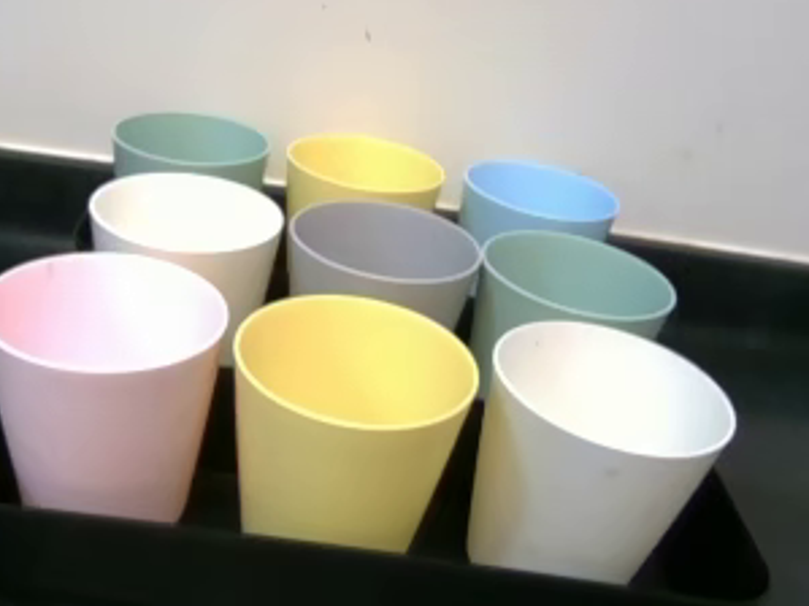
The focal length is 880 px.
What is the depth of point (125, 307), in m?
0.313
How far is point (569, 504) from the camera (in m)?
0.278
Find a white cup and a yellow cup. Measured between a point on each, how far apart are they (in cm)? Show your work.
White cup: pixel (607, 415), depth ≈ 32.3 cm
Yellow cup: pixel (355, 371), depth ≈ 32.2 cm
Difference across the image ≈ 9.4 cm
Depth difference = 32.3 - 32.2 = 0.1 cm
Straight-line distance = √(difference across the image² + depth difference²) = √(9.4² + 0.1²) = 9.4 cm
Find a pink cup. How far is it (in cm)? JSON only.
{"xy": [101, 323], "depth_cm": 31.3}
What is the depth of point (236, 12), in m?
0.467
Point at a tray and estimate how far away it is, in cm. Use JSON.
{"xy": [193, 566], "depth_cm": 27.9}
